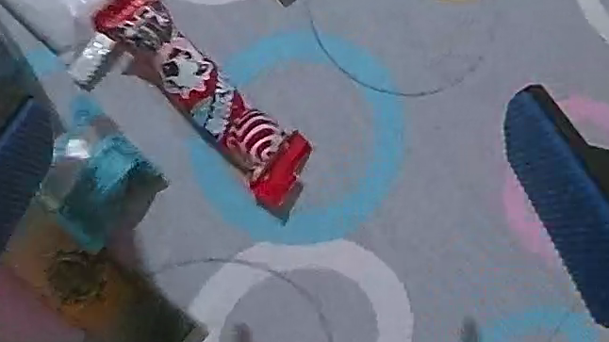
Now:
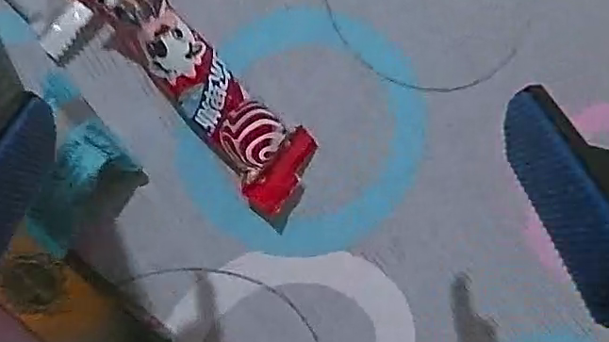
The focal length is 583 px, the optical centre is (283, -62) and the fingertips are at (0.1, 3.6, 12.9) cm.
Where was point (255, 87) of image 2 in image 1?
[256, 98]
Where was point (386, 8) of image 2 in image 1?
[364, 27]
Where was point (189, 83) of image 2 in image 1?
[199, 97]
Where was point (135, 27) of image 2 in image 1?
[151, 52]
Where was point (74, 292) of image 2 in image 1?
[109, 284]
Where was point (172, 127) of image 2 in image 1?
[186, 136]
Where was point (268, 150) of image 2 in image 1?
[269, 150]
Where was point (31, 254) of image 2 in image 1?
[67, 251]
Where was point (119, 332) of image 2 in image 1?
[148, 318]
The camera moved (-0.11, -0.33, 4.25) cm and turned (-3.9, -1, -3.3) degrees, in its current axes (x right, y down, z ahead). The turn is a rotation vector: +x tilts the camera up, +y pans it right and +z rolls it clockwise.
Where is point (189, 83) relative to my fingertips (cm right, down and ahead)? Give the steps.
Same point in image 1: (199, 97)
Lens distortion: small
Corrected for the turn = (199, 97) rotated by (3.9, 1, 3.3) degrees = (203, 50)
Disparity in y = 50 - 83 = -33 px
Pixels from centre = 50 - (-62) = 112 px
Depth = (focal length * move down - pixels from centre * move ahead) / disparity = (583 * (-0.33) - 112 * 4.25) / (-33) = (-192.39 - 476) / (-33) = -668.39 / (-33) = 20.3 cm
Right of the camera: about -3.4 cm
Down from the camera: about 5.2 cm
Offset = (right, down, depth) - fingertips = (-3.4, 5.2, 20.3) - (0.1, 3.6, 12.9) = (-3.5, 1.6, 7.4) cm
Between the fingers? no
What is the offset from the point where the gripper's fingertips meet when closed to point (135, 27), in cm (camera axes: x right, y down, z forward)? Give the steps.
Same point in image 1: (151, 52)
Lens distortion: small
Corrected for the turn = (151, 52) rotated by (3.9, 1, 3.3) degrees = (158, 4)
Disparity in x = 158 - 135 = 23 px
Pixels from centre = 158 - 283 = -125 px
Depth = (focal length * move right - pixels from centre * move ahead) / disparity = (583 * (-0.11) - (-125) * 4.25) / 23 = (-64.13 - (-531.25)) / 23 = 467.12 / 23 = 20.3 cm
Right of the camera: about -5.3 cm
Down from the camera: about 3.2 cm
Offset = (right, down, depth) - fingertips = (-5.3, 3.2, 20.3) - (0.1, 3.6, 12.9) = (-5.4, -0.4, 7.4) cm
Between the fingers? no
